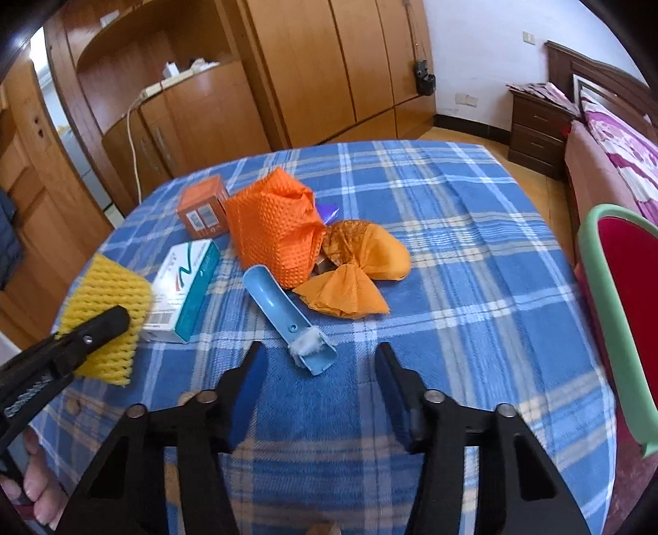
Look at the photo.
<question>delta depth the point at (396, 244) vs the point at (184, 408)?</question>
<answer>Approximately 8.2 cm.</answer>
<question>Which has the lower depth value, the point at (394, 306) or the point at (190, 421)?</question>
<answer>The point at (190, 421) is closest.</answer>
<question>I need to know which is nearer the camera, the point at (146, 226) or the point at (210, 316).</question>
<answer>Should be the point at (210, 316).</answer>
